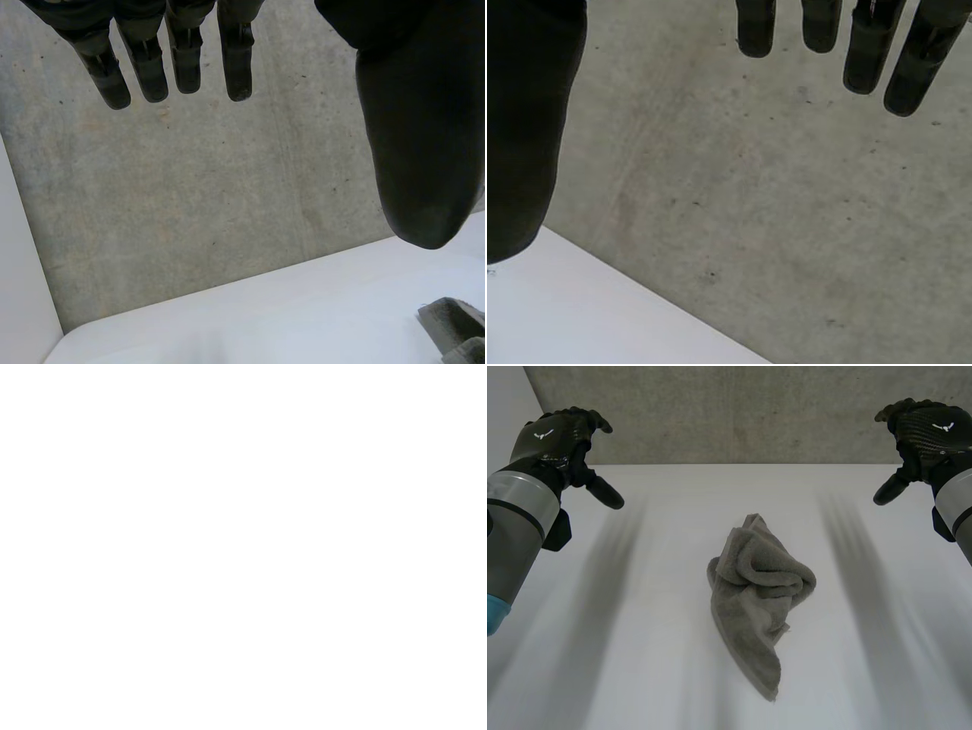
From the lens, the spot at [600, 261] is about 27.8 inches away.
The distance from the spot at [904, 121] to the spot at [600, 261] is 21.2 inches.
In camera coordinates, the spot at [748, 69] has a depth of 25.9 inches.
